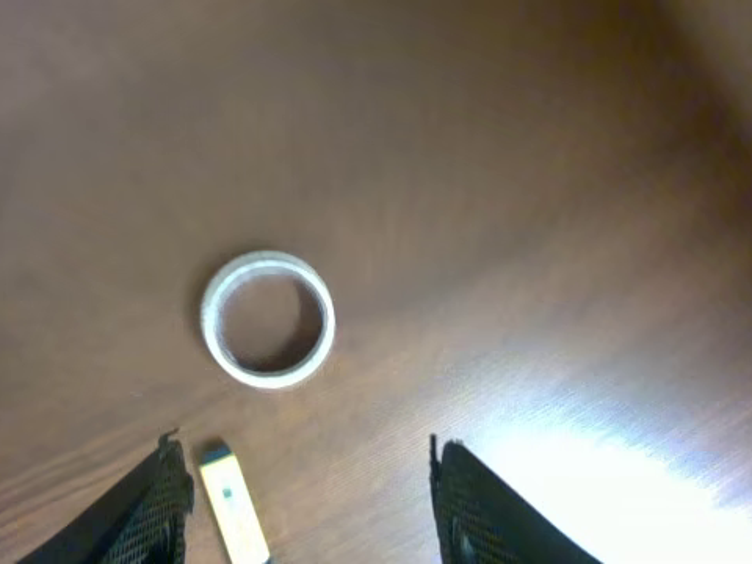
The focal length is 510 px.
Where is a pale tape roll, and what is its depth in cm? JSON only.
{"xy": [263, 263], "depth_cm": 37.1}
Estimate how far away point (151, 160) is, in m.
0.384
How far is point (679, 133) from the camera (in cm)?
40.9
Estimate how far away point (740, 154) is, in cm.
41.0
